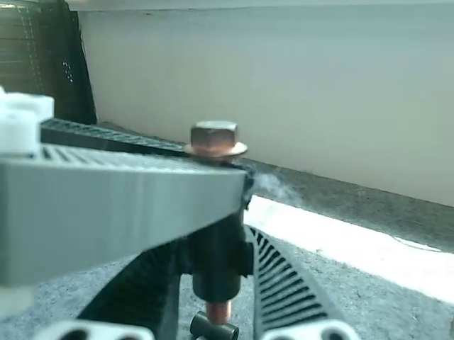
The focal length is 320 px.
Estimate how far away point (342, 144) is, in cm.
47.5
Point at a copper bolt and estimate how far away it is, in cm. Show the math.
Position in the image: (218, 311)
Edges: (206, 312), (231, 312)
Apparent size = 231 - 206 = 25 px
Real size ≈ 1.0 cm
Depth = focal length · real size / apparent size = 320 · 1.0 / 25 = 12.8 cm
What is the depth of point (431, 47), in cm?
37.6
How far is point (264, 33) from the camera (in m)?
0.480
